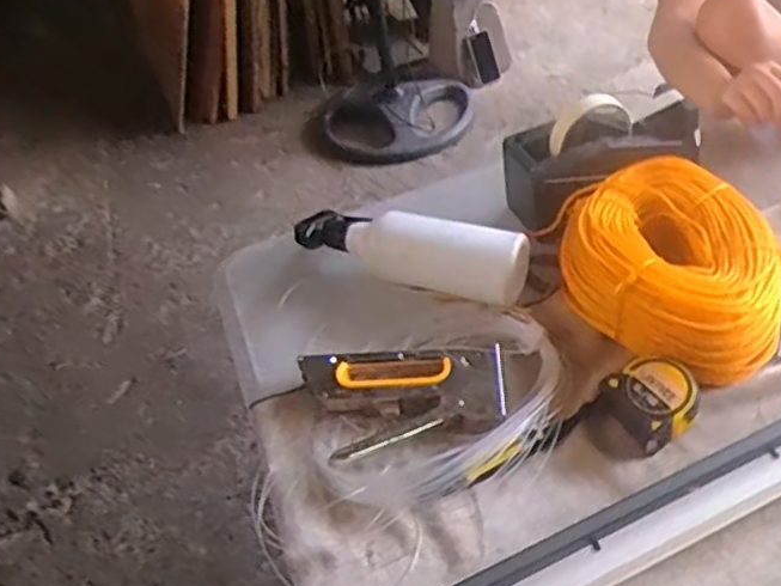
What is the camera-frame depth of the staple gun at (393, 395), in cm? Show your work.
Opposite edges: (305, 386), (505, 373)
Actual size across the line of sight ≈ 16.6 cm
Size in the image = √((505 − 305)² + (386 − 373)²) = 200 px
Focal length ≈ 750 px
Distance = focal length × actual size / size in the image = 750 × 16.6 / 200 = 62.3 cm
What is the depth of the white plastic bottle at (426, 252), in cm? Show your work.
Opposite edges: (295, 231), (527, 273)
Actual size across the line of sight ≈ 23.3 cm
Size in the image = √((527 − 295)² + (273 − 231)²) = 236 px
Distance = focal length × actual size / size in the image = 750 × 23.3 / 236 = 74.0 cm
